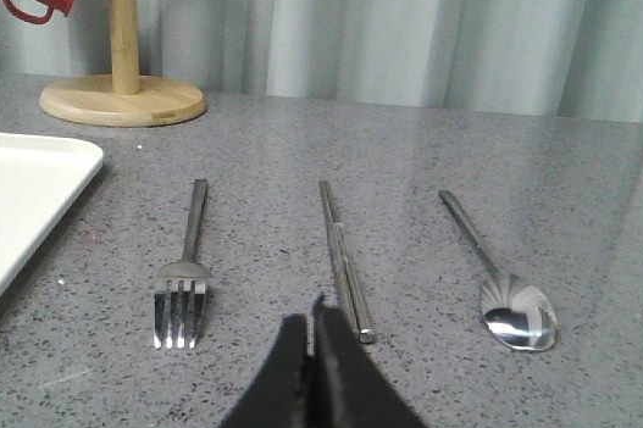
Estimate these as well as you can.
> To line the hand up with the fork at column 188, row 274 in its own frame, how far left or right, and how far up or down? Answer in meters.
left 0.060 meters and down 0.070 meters
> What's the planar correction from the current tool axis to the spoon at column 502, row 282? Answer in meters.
right 0.102 meters and down 0.088 meters
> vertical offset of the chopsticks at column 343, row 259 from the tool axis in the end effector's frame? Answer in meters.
down 0.085 meters
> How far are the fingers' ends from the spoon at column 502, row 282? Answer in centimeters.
about 23.2 centimeters
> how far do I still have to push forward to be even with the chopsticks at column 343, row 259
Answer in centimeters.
about 20.9 centimeters
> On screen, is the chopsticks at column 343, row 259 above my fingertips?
yes
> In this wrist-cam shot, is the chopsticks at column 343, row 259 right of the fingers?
yes
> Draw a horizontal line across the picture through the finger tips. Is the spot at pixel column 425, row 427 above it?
no
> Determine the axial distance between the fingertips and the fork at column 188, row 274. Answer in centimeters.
about 16.2 centimeters
